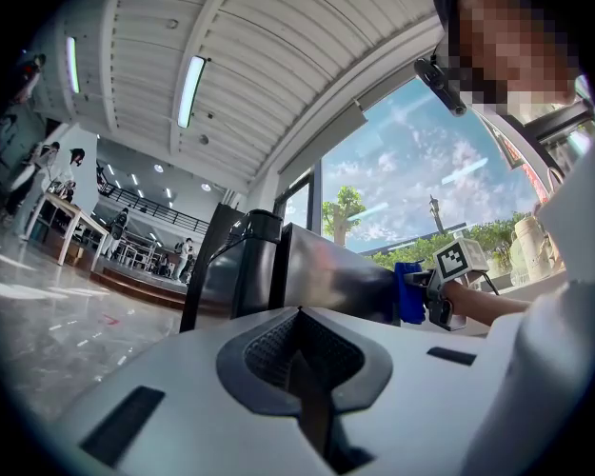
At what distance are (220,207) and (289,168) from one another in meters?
1.667

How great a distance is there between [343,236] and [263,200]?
155.0 cm

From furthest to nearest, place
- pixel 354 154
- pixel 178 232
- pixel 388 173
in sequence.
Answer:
pixel 178 232, pixel 354 154, pixel 388 173

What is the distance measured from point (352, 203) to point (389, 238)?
0.506 metres

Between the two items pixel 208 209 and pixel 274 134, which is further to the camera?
pixel 208 209

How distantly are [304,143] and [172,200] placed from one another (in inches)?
320.84

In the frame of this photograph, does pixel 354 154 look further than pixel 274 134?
No

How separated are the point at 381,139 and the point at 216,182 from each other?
3394mm

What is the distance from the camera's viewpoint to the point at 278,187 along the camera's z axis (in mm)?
2495

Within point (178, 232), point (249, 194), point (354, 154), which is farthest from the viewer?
point (178, 232)

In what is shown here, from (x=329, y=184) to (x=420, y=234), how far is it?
1107mm

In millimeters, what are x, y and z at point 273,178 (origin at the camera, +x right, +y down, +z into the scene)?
(-452, -1131, 2596)

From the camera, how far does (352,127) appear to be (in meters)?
1.263

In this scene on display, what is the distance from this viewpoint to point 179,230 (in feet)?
22.765

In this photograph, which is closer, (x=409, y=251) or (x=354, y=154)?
(x=409, y=251)

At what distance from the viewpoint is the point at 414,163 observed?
2.933 feet

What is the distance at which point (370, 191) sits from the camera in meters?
1.158

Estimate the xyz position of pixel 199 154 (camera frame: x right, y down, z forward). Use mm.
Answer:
(-2243, -1908, 2650)

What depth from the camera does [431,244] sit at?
701 millimetres

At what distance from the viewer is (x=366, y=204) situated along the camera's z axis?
45.68 inches

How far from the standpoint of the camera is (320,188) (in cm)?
161.5

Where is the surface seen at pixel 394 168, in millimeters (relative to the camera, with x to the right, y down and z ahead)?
(832, -593, 1028)

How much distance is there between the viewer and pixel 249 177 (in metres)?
3.290
